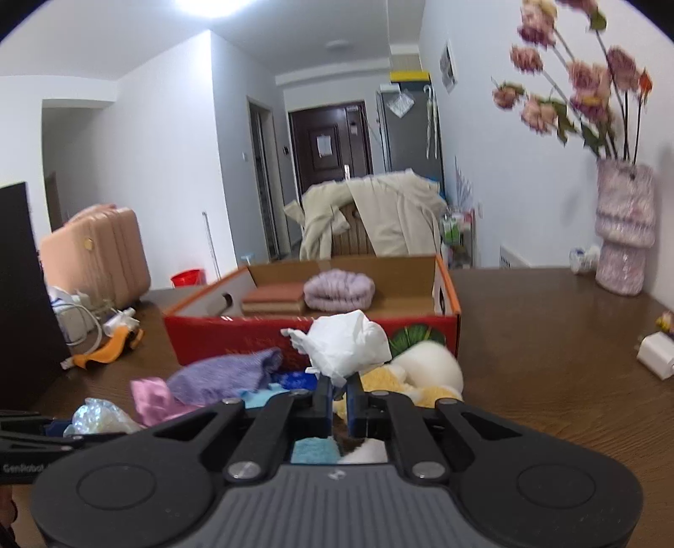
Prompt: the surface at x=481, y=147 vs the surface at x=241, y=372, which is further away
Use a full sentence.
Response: In terms of distance to the camera, between the surface at x=481, y=147 and the surface at x=241, y=372 the larger belongs to the surface at x=481, y=147.

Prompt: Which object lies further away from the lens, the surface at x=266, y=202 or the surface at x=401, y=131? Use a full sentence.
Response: Between the surface at x=266, y=202 and the surface at x=401, y=131, the more distant from the lens is the surface at x=266, y=202.

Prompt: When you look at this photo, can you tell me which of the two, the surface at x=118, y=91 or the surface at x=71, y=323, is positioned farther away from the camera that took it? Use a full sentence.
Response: Between the surface at x=118, y=91 and the surface at x=71, y=323, the greater distance from the camera belongs to the surface at x=118, y=91.

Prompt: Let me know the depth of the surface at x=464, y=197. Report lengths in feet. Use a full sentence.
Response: The distance from the camera to the surface at x=464, y=197 is 6.5 feet.

